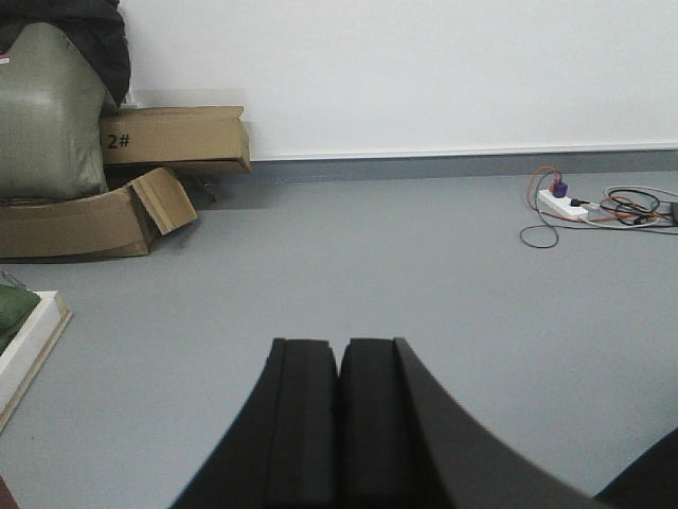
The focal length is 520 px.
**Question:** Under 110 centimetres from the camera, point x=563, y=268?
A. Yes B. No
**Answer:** B

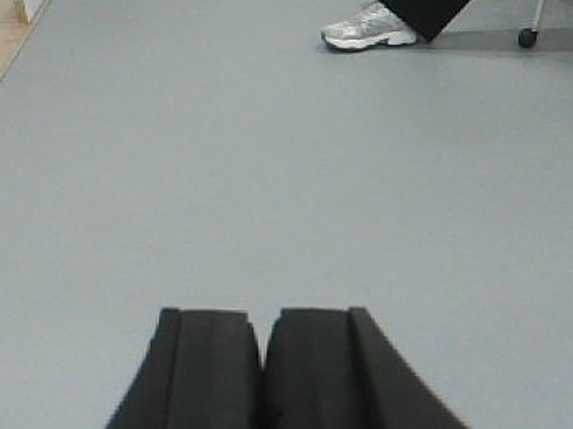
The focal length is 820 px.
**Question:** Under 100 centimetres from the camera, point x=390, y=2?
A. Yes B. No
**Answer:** B

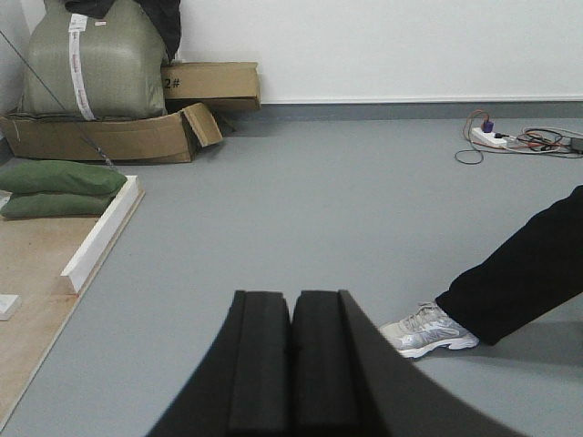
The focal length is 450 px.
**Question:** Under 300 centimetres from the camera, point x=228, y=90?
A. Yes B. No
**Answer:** A

